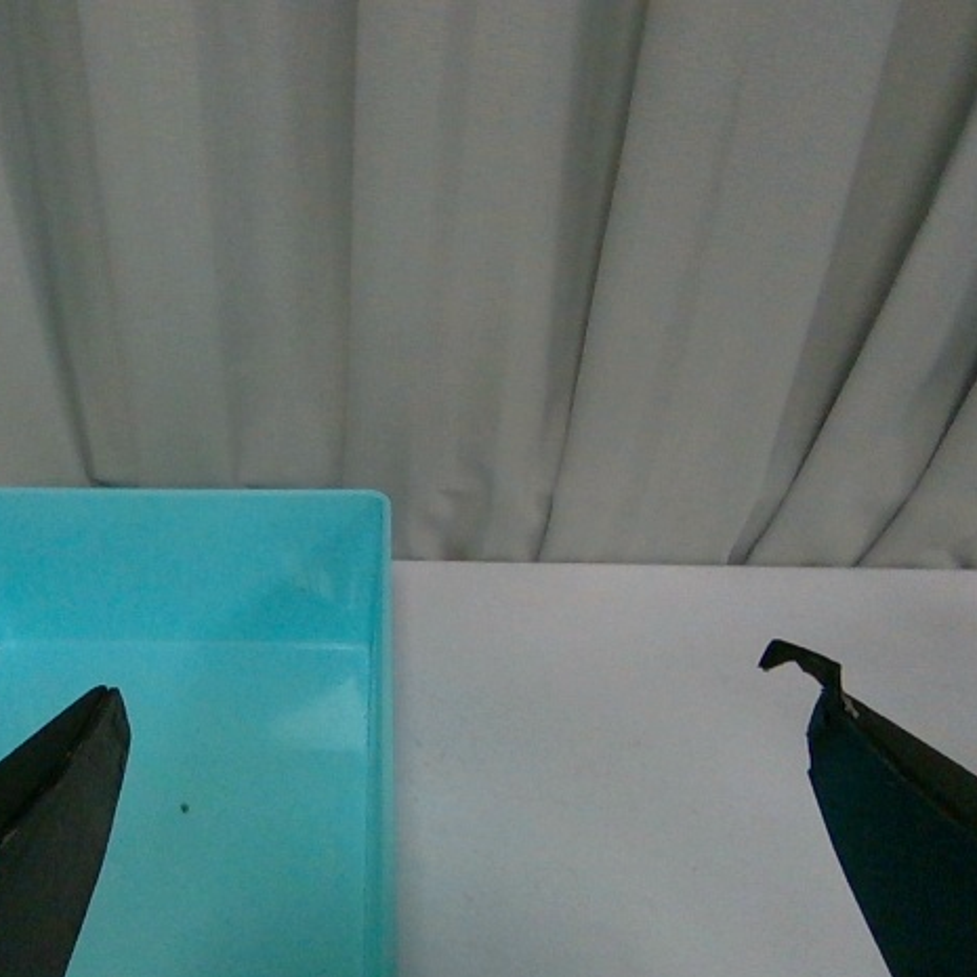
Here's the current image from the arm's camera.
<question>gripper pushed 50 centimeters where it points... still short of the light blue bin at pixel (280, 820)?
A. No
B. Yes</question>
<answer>A</answer>
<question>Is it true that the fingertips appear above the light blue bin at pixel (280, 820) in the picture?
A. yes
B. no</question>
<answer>A</answer>
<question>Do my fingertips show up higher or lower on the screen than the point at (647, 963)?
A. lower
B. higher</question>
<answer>B</answer>
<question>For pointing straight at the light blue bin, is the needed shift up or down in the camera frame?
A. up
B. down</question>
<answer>B</answer>
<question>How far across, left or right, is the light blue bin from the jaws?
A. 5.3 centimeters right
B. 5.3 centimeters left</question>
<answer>B</answer>
